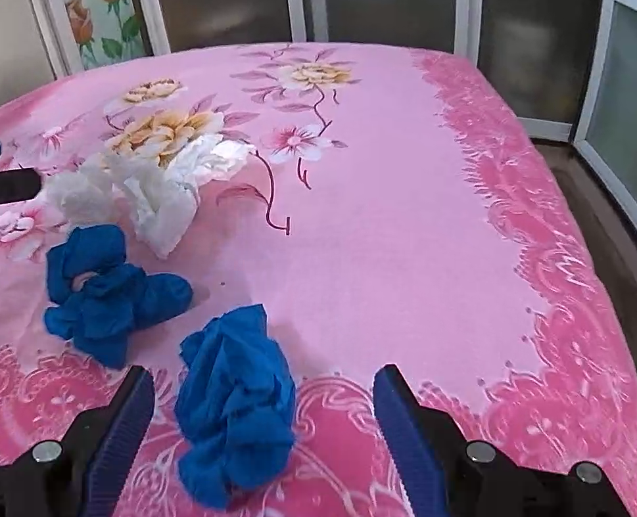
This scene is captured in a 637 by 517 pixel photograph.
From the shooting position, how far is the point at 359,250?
0.795 feet

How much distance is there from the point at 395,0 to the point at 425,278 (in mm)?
1009

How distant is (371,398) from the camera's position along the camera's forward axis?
0.18 meters

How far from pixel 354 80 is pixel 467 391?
0.37 meters

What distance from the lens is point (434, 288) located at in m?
0.22

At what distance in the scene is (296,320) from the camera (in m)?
0.21

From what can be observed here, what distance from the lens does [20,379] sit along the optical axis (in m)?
0.17

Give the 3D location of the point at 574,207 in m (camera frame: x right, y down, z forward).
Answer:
(0.839, -0.167, 1.116)

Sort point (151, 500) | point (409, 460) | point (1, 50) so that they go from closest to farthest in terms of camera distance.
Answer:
1. point (409, 460)
2. point (151, 500)
3. point (1, 50)

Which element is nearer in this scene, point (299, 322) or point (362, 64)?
point (299, 322)

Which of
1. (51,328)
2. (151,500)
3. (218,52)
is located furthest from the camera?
(218,52)

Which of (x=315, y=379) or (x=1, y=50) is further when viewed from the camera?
(x=1, y=50)

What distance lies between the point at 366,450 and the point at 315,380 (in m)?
0.04

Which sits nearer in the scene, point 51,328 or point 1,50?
point 51,328

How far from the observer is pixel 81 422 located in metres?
0.08

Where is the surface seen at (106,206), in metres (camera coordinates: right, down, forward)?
(-0.136, -0.034, 0.234)

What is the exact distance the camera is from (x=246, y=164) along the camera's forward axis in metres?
0.31

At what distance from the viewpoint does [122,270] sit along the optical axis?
0.20 m

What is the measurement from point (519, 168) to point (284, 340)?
24.7 cm

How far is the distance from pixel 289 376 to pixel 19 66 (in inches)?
78.11

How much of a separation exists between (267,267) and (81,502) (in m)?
0.18

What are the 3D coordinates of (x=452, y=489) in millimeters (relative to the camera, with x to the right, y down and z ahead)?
(29, 47, 71)

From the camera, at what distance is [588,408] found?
6.36 inches
